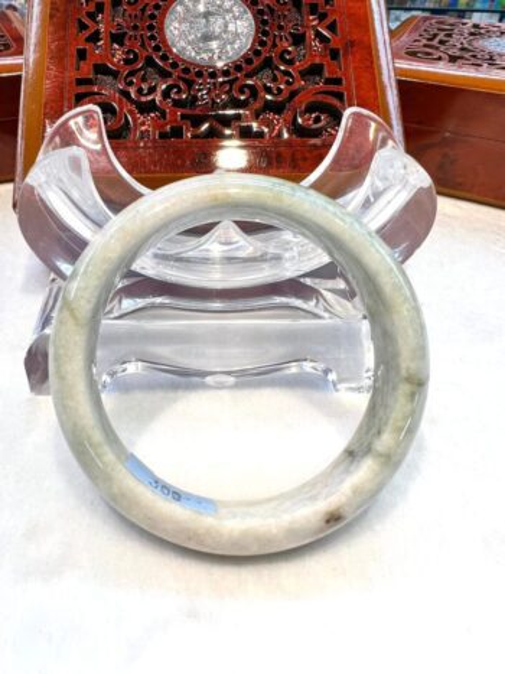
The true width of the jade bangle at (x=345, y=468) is 7 cm.
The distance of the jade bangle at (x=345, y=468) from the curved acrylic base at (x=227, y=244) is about 8 cm.
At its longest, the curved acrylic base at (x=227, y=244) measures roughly 10 cm.
